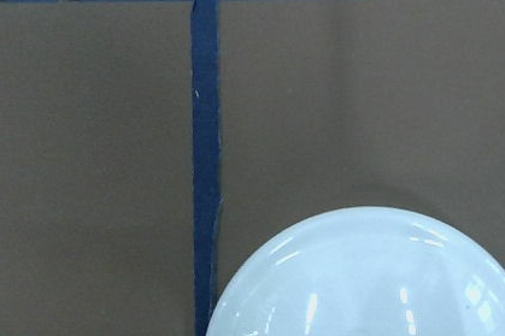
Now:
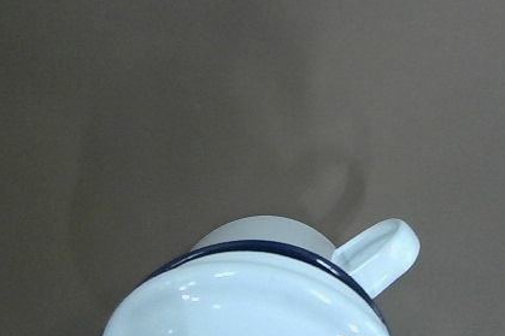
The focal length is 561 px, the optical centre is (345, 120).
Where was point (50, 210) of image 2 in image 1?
out of view
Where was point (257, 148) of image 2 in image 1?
out of view
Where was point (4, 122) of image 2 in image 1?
out of view
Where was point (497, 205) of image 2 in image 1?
out of view
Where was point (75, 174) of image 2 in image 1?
out of view
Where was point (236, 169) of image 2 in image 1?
out of view
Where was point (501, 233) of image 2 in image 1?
out of view
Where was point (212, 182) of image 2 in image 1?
out of view
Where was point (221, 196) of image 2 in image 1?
out of view
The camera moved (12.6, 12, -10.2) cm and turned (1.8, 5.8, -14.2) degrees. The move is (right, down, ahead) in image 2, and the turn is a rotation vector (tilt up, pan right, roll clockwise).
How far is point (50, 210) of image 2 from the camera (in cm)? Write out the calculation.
Match in image 1: out of view, so can't triangulate
Depth: about 28.7 cm
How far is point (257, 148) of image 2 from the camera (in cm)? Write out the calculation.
Match in image 1: out of view, so can't triangulate
Depth: about 29.6 cm
